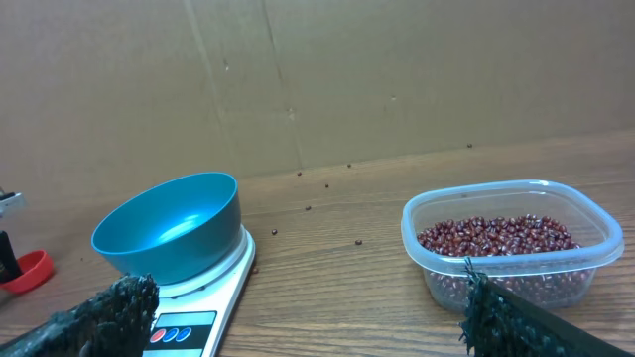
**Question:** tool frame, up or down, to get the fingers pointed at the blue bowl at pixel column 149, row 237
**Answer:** Down.

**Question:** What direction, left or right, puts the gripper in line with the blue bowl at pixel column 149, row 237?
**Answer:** Left.

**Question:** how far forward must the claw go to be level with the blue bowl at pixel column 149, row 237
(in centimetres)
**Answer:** 28.0 centimetres.

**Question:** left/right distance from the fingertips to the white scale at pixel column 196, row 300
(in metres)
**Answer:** 0.127 metres to the left.

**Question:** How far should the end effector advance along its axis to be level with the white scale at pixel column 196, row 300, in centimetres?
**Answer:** 18.3 centimetres.

